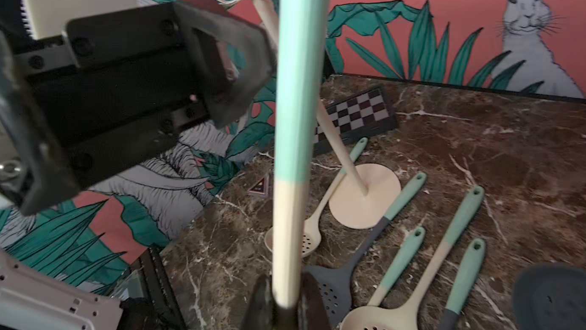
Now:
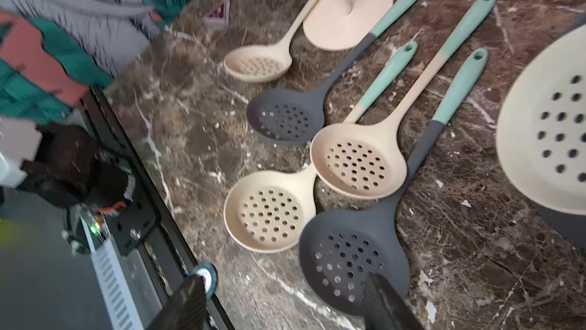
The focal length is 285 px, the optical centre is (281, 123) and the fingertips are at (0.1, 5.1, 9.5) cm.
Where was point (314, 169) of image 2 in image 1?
out of view
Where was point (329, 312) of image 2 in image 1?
out of view
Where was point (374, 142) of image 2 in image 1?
[397, 327]
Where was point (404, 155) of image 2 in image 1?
out of view
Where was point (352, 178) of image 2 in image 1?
out of view
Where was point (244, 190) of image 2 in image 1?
out of view
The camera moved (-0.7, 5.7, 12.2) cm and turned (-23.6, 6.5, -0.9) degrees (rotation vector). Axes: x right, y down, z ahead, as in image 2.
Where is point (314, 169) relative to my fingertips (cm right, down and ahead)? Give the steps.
Same point in image 1: out of view, so can't triangulate
Depth by eye: about 29.1 cm
Right of the camera: about 3.5 cm
Down from the camera: about 4.4 cm
Offset = (right, down, depth) - fingertips = (3.5, 4.4, 29.1) - (0.1, 5.1, 9.5) = (3.4, -0.7, 19.6) cm
Is that point where the fingertips would close? no
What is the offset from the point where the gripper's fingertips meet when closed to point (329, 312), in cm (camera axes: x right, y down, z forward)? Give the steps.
Same point in image 1: out of view, so can't triangulate
Depth by eye: about 28.4 cm
Right of the camera: about 4.9 cm
Down from the camera: about 17.5 cm
Offset = (right, down, depth) - fingertips = (4.9, 17.5, 28.4) - (0.1, 5.1, 9.5) = (4.8, 12.4, 18.9) cm
Is that point where the fingertips would close? no
